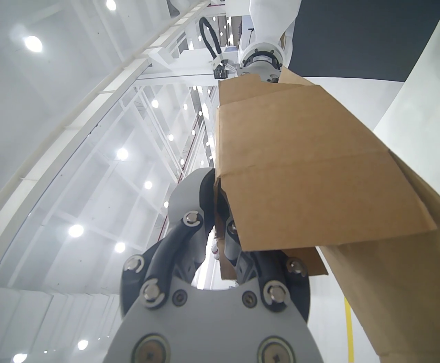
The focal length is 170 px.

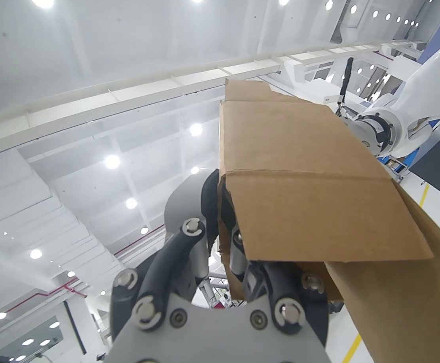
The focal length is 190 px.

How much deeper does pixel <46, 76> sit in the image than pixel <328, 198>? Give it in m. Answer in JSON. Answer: {"value_m": 3.18}
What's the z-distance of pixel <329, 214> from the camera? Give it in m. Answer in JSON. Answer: {"value_m": 0.08}
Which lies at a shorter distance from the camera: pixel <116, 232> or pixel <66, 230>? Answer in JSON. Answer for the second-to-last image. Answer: {"value": "pixel <66, 230>"}
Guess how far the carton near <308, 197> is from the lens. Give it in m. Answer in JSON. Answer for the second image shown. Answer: {"value_m": 0.08}
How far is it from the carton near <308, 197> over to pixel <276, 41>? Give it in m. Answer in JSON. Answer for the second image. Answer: {"value_m": 7.35}
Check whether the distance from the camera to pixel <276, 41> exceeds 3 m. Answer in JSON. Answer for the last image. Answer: {"value": true}
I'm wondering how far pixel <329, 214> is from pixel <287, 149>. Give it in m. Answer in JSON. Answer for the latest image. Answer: {"value_m": 0.04}
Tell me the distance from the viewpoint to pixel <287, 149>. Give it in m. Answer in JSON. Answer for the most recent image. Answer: {"value_m": 0.10}
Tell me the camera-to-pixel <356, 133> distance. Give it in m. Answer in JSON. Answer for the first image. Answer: {"value_m": 0.08}
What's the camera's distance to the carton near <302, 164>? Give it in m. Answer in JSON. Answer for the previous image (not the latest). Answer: {"value_m": 0.08}
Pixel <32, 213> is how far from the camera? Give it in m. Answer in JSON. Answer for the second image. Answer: {"value_m": 4.03}
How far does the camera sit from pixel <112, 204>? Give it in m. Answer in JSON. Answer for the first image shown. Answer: {"value_m": 4.93}
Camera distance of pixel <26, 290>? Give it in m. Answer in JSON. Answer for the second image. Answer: {"value_m": 5.08}
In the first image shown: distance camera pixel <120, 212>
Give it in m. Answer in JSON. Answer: {"value_m": 5.19}
